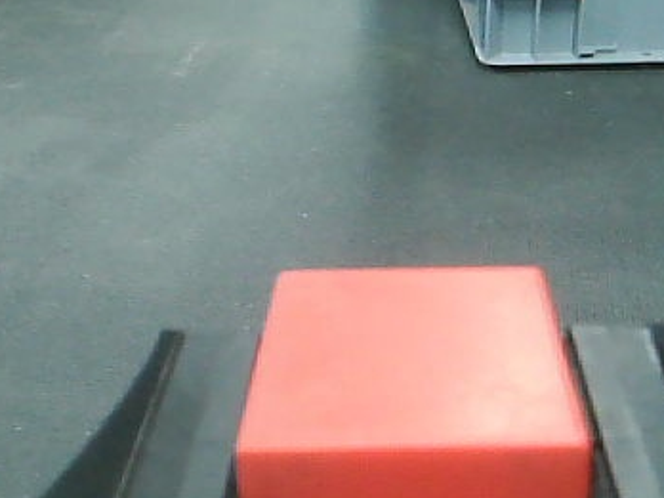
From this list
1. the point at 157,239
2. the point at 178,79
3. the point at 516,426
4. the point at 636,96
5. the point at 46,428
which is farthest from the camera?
the point at 178,79

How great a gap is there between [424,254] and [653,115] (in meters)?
0.273

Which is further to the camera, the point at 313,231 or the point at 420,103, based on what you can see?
the point at 420,103

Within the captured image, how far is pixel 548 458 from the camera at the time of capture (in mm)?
91

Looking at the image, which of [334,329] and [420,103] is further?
[420,103]

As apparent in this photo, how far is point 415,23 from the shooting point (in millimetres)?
952

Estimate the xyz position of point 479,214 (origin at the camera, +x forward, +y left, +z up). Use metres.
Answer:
(0.621, -0.098, 0.022)

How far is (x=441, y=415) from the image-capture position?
0.093 m

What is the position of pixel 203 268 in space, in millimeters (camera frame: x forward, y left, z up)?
(585, 77, -11)

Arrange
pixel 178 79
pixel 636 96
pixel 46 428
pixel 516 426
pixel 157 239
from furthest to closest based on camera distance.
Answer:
pixel 178 79 → pixel 636 96 → pixel 157 239 → pixel 46 428 → pixel 516 426

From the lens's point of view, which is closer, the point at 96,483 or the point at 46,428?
the point at 96,483

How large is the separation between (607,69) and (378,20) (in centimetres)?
26.0

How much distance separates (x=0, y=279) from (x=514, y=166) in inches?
13.71

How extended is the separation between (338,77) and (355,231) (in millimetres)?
266

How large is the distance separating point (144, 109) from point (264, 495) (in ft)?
2.389

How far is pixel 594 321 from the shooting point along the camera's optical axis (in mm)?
517

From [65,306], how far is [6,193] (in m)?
0.155

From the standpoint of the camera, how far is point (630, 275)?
0.552m

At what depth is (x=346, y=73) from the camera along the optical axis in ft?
2.774

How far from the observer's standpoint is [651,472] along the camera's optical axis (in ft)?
0.287

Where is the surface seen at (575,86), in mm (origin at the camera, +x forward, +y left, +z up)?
(794, -210, 139)

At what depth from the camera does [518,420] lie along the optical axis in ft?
0.301

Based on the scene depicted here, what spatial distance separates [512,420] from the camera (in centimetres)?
9.2
